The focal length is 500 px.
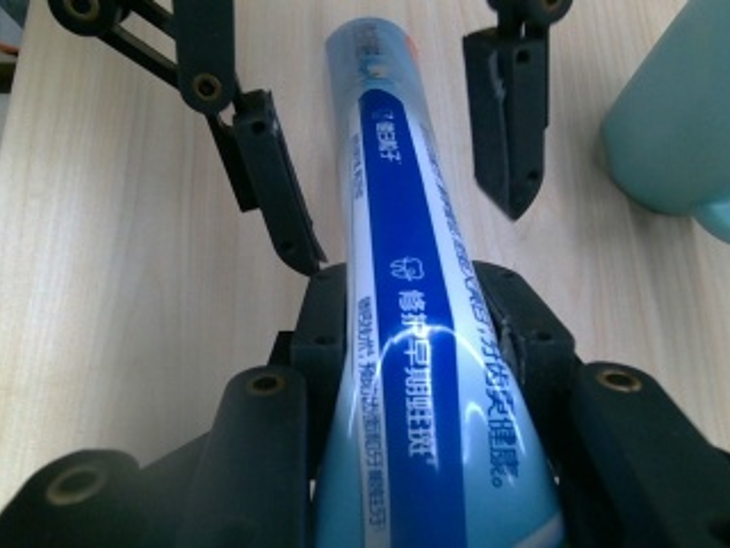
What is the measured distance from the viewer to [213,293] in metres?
0.212

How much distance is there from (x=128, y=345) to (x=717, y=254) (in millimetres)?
271

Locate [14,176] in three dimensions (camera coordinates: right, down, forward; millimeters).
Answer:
(-156, -43, 219)

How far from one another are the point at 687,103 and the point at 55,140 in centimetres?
26.7

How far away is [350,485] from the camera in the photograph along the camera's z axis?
65mm

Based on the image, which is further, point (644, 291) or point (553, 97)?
point (553, 97)

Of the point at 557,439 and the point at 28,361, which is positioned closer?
the point at 557,439

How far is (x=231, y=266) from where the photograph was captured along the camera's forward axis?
21.6cm

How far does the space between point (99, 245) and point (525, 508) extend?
206 mm

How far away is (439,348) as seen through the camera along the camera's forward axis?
71 mm

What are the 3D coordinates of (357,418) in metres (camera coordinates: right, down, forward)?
(-0.001, 0.020, 0.070)

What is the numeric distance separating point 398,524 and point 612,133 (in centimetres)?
23.2

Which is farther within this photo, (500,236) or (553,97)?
(553,97)

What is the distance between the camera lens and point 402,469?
64 mm

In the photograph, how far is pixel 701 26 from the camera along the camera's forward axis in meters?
0.172

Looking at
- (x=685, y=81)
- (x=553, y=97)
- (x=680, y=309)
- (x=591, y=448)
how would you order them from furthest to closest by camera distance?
(x=553, y=97)
(x=680, y=309)
(x=685, y=81)
(x=591, y=448)

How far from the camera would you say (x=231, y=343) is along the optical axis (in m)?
0.206

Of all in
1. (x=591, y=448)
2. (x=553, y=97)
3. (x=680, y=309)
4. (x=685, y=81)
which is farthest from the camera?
(x=553, y=97)

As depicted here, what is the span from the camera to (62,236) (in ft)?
0.698

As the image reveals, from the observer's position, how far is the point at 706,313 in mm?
227

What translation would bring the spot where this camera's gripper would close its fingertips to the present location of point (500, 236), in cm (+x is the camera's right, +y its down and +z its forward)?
(5.4, -2.4, 11.8)

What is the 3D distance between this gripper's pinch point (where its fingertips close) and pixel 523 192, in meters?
0.041

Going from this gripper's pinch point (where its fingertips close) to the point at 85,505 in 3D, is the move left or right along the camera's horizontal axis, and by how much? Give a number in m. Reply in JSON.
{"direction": "left", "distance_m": 0.040}

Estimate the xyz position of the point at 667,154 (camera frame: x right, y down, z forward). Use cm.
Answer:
(12.7, -5.0, 20.6)

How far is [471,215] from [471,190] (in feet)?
0.043

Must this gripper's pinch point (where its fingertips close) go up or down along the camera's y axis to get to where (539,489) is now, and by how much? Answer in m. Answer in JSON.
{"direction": "down", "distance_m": 0.022}
